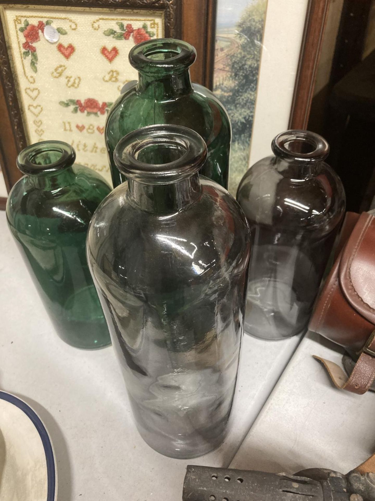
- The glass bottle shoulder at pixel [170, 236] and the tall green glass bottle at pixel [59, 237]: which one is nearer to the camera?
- The glass bottle shoulder is closest.
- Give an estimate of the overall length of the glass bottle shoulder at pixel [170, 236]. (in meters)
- About 0.110 meters.
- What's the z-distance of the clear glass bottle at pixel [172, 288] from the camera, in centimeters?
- Looks like 46.4 centimeters.
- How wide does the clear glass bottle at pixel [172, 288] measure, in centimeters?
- I'd estimate 10.4 centimeters.
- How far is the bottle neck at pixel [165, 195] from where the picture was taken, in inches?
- 17.6 inches from the camera.
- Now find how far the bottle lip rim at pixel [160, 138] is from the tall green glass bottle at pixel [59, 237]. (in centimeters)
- That's roughly 18.4 centimeters.
